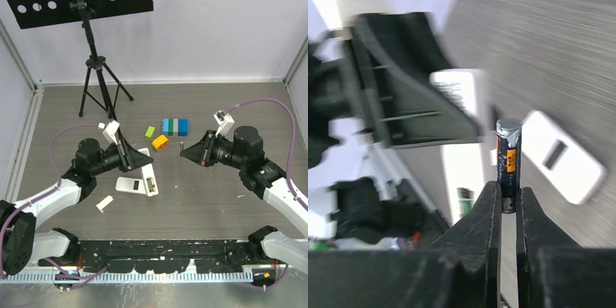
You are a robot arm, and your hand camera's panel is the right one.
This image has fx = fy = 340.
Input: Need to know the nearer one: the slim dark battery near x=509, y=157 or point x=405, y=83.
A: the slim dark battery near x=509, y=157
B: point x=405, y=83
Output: A
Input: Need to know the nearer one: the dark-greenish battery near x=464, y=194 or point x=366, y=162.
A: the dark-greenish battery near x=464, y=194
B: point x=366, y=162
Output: A
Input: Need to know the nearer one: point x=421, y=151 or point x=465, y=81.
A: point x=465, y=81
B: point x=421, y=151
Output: A
